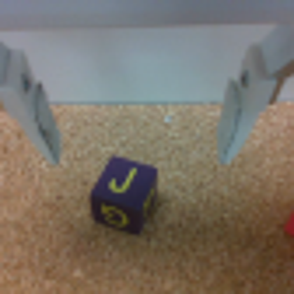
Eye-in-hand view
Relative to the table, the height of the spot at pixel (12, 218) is 0.0 centimeters.
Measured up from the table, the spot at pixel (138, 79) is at 2.1 centimeters.
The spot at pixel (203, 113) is 0.0 centimeters above the table.
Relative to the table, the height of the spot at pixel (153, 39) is 5.9 centimeters.
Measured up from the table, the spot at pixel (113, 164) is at 3.5 centimeters.
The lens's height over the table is 23.2 centimeters.
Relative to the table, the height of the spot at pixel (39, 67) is 3.4 centimeters.
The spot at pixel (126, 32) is 6.5 centimeters above the table.
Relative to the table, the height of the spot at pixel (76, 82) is 2.1 centimeters.
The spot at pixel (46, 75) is 2.7 centimeters above the table.
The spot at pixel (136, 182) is 3.5 centimeters above the table.
